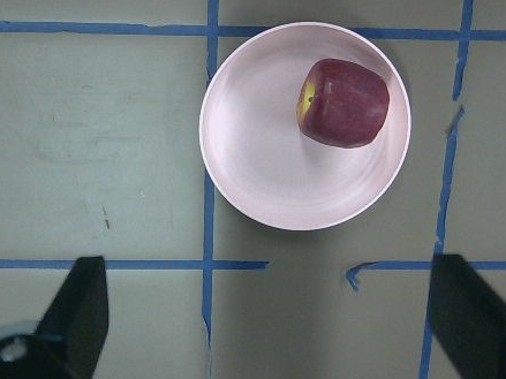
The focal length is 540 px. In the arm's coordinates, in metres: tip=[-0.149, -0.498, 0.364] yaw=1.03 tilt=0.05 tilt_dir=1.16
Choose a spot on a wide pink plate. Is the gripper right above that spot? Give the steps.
Wide pink plate: at (292, 182)
Going straight down, the gripper lands at: (229, 103)
Offset right in the picture ~ 0.061 m
Offset up in the picture ~ -0.080 m
Picture right, in the arm's axes = (cos(yaw), sin(yaw)) = (cos(1.03), sin(1.03)) = (0.515, 0.857)
Picture up, in the arm's axes = (-sin(yaw), cos(yaw)) = (-0.857, 0.515)
Move = offset right * picture right + offset up * picture up = 0.061 * (0.515, 0.857) + (-0.080) * (-0.857, 0.515) = (0.100, 0.011) m
Target = tip + move = (-0.149, -0.498) + (0.100, 0.011) = (-0.049, -0.487) m
Length of the move = sqrt(0.100**2 + 0.011**2) = 0.101 m
Lined up (within 0.02 m)? 0.101 >= 0.02, so no
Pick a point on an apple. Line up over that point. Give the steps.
Apple: at (342, 99)
Going straight down, the gripper lands at: (229, 103)
Offset right in the picture ~ 0.090 m
Offset up in the picture ~ 0.011 m
Picture right, in the arm's axes = (cos(yaw), sin(yaw)) = (cos(1.03), sin(1.03)) = (0.515, 0.857)
Picture up, in the arm's axes = (-sin(yaw), cos(yaw)) = (-0.857, 0.515)
Move = offset right * picture right + offset up * picture up = 0.090 * (0.515, 0.857) + 0.011 * (-0.857, 0.515) = (0.037, 0.083) m
Target = tip + move = (-0.149, -0.498) + (0.037, 0.083) = (-0.112, -0.415) m
Length of the move = sqrt(0.037**2 + 0.083**2) = 0.091 m
Lined up to begin with (within 0.02 m)? 0.091 >= 0.02, so no
